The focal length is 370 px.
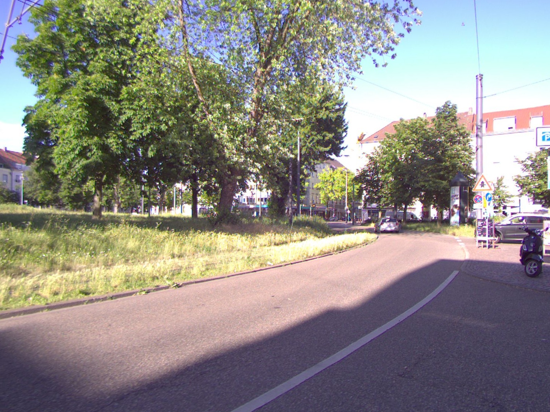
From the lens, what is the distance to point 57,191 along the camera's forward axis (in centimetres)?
7463

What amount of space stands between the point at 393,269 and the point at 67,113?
1821 cm

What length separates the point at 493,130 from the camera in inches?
2702

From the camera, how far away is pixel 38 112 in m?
21.8

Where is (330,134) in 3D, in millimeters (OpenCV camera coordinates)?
(6321, -7986, 43420)

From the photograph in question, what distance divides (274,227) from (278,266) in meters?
10.5

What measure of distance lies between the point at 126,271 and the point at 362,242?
1375 cm

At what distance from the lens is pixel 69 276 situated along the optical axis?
26.0 feet

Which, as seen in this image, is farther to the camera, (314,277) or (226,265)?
(226,265)

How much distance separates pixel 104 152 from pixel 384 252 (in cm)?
1525

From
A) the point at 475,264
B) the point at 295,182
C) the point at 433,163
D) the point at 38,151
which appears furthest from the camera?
the point at 295,182

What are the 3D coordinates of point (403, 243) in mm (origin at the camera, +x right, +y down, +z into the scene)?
(6348, 1775, 18647)

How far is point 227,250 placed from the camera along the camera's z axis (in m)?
14.1

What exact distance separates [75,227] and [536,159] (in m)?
38.0

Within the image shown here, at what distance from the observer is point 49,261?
982 centimetres

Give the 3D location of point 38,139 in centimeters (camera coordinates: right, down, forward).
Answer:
(-1626, -439, 2525)

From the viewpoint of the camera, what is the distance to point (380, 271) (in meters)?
9.44

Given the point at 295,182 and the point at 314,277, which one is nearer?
the point at 314,277

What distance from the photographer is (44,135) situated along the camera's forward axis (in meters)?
22.4

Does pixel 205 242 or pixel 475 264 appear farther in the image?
pixel 205 242

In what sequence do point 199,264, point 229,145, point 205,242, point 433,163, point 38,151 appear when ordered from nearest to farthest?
point 199,264 → point 205,242 → point 229,145 → point 38,151 → point 433,163

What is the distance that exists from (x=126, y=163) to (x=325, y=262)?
15438 mm

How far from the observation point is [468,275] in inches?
350
